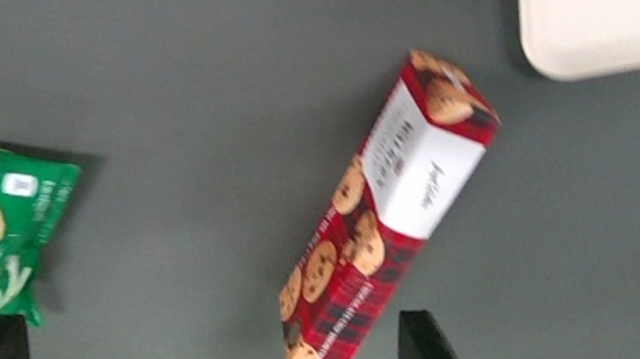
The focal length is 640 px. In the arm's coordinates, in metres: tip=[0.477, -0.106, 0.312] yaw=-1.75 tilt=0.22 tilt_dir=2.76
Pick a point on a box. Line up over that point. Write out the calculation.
Box: pixel (390, 215)
Spot straight below the gripper: (253, 23)
Error right in the image ≈ 0.088 m
Error up in the image ≈ -0.098 m
Image right, in the arm's axes = (cos(yaw), sin(yaw)) = (cos(-1.75), sin(-1.75)) = (-0.178, -0.984)
Image up, in the arm's axes = (-sin(yaw), cos(yaw)) = (0.984, -0.178)
Move = error right × image right + error up × image up = 0.088 × (-0.178, -0.984) + (-0.098) × (0.984, -0.178) = (-0.112, -0.069) m
New position = tip + move = (0.477, -0.106) + (-0.112, -0.069) = (0.365, -0.175) m
Length of the move = √((-0.112)² + (-0.069)²) = 0.132 m
Lined up before moving (within 0.02 m)? 0.132 ≥ 0.02, so no
